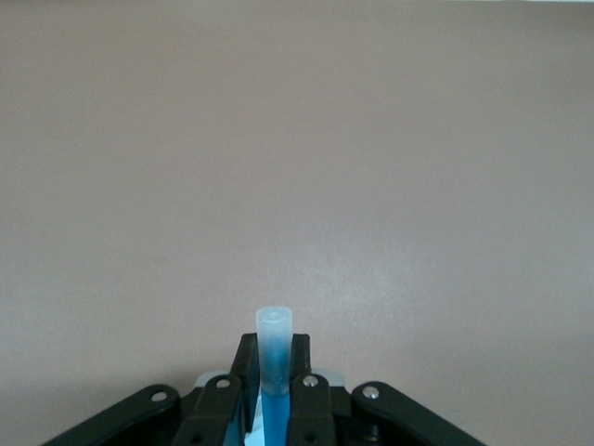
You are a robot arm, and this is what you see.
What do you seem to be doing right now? Holding a translucent blue tube-shaped object
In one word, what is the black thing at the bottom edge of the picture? Gripper
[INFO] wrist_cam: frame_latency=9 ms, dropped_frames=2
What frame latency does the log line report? 9 ms
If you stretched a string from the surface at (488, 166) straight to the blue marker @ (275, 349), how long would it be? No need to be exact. Estimated: 326 mm.
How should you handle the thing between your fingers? Keep a steady, gentle grip so it doesn't slip or get squeezed too hard.
